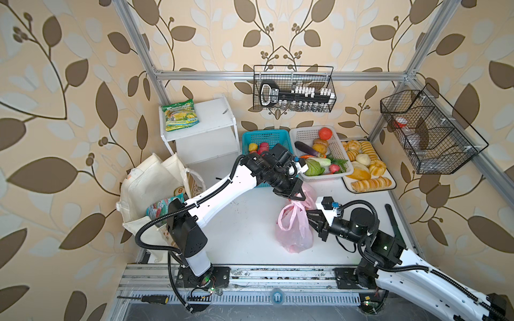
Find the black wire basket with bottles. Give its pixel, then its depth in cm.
(276, 88), 83.0 cm
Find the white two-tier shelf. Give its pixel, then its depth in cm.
(195, 131), 80.4 cm
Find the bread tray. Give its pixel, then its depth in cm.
(370, 173), 103.3 cm
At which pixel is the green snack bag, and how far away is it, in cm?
(180, 115), 80.4 cm
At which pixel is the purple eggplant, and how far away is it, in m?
(310, 151), 1.109 m
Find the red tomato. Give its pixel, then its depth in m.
(325, 133), 1.112 m
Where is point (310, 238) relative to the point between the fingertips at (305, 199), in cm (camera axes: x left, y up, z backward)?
-1.6, -13.5, 0.7
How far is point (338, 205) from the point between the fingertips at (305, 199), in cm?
14.4
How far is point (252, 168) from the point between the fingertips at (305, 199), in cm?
27.1
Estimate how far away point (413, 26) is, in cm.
79.0
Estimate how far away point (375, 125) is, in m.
1.166
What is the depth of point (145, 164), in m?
0.774
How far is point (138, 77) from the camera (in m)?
0.852
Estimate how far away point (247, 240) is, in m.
0.858
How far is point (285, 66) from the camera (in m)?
0.915
